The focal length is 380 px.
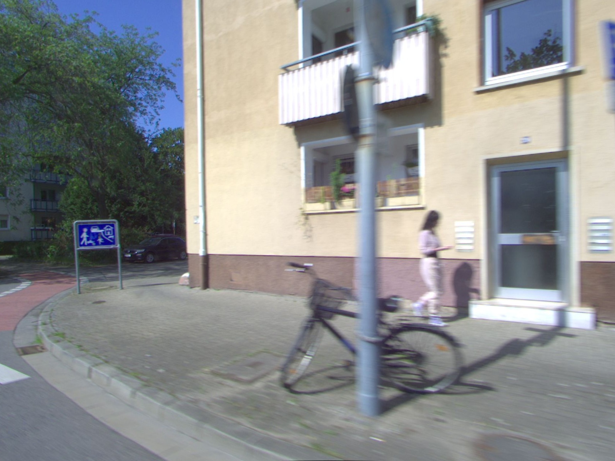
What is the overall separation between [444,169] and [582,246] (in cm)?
227

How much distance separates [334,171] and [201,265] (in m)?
3.93

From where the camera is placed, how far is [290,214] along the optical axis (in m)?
8.06

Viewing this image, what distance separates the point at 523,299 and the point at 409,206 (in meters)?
2.29

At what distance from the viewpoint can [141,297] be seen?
8.95 meters

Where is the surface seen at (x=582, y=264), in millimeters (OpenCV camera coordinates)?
(3893, 459, 5119)

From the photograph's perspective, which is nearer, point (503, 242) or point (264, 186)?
point (503, 242)

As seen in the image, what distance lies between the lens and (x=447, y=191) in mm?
6177

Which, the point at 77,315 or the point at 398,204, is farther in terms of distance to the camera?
the point at 77,315

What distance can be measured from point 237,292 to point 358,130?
6.45m

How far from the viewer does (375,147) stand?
3016mm

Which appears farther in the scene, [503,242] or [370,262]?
[503,242]

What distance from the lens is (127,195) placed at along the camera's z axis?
115ft

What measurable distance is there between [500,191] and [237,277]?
5.90m

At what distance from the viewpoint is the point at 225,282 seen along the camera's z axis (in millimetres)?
9180

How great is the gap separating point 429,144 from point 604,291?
3299 millimetres

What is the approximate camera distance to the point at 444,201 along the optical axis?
6213 mm

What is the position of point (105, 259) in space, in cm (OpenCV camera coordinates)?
(-1182, 165, 2277)

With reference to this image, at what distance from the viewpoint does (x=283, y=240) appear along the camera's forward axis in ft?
26.8

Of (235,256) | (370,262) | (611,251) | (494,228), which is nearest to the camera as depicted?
(370,262)

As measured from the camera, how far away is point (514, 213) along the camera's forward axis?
5854 millimetres

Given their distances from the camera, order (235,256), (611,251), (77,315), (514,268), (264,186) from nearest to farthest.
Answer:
(611,251) → (514,268) → (77,315) → (264,186) → (235,256)

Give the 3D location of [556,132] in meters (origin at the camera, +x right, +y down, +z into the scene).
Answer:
(3.62, -1.37, 5.32)
